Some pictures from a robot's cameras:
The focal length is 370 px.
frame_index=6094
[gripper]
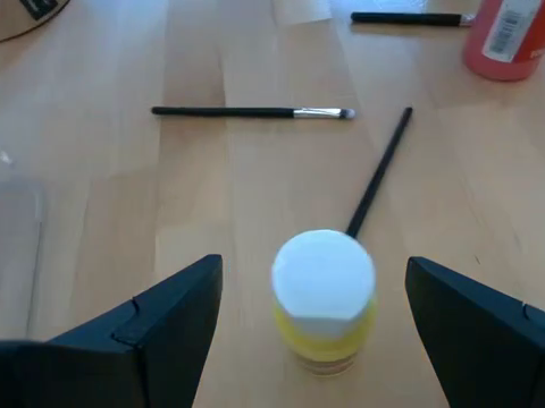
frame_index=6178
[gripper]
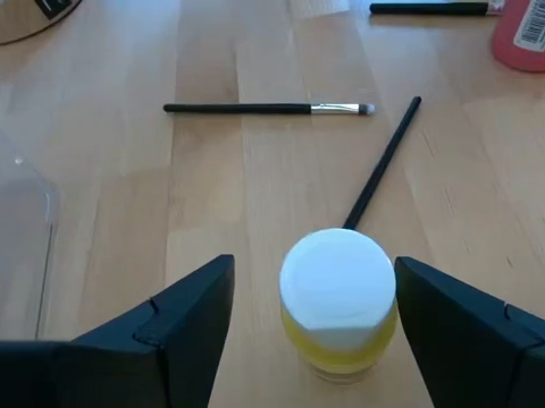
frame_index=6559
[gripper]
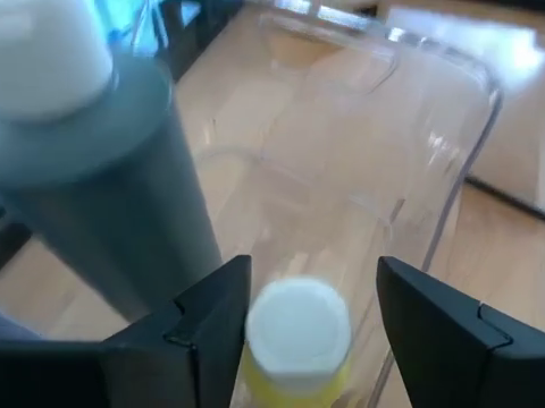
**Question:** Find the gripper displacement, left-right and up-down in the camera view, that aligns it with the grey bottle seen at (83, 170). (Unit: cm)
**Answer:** 5.0 cm left and 3.7 cm up.

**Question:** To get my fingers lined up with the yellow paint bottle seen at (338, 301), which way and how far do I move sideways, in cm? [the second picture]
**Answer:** It's 0.4 cm right.

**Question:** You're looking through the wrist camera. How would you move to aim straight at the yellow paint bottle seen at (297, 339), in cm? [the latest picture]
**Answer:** Move 0.6 cm left and 0.3 cm down.

